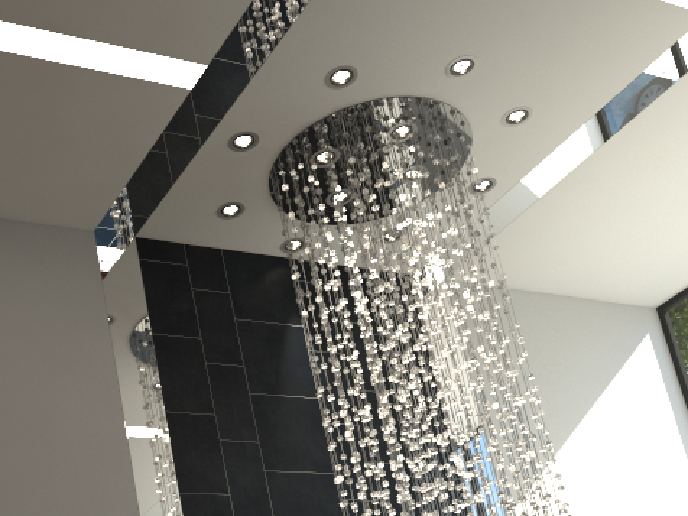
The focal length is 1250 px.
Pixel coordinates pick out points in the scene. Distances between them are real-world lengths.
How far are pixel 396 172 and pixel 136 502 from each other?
2557 mm

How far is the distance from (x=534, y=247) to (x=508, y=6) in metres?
2.77

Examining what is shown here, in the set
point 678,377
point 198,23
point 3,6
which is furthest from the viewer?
point 678,377

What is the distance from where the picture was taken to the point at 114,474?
7.37m

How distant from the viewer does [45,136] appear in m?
7.38

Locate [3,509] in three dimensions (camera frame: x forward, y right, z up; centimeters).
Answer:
(683, -192, -138)

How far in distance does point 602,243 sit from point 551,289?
0.66 m

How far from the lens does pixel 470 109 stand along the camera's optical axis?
8149mm

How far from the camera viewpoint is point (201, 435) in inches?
311

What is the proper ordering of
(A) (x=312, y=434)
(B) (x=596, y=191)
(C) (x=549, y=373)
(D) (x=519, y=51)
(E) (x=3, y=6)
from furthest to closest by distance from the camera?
1. (C) (x=549, y=373)
2. (B) (x=596, y=191)
3. (A) (x=312, y=434)
4. (D) (x=519, y=51)
5. (E) (x=3, y=6)

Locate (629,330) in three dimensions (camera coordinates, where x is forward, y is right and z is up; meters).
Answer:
(10.89, 2.35, -0.63)

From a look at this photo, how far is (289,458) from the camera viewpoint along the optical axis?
8.18 metres

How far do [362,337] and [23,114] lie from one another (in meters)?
2.57

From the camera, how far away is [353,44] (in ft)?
24.2

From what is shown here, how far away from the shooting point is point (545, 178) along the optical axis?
29.6ft

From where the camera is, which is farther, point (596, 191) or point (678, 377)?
point (678, 377)

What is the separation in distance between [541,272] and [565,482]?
168 centimetres

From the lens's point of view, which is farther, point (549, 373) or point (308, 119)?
point (549, 373)

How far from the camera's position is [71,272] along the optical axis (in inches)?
315

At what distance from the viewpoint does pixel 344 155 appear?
823 cm

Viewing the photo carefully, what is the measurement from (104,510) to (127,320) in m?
1.38

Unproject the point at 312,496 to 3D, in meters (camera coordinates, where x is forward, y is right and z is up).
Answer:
(8.12, -0.19, -1.54)

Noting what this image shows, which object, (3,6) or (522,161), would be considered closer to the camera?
(3,6)
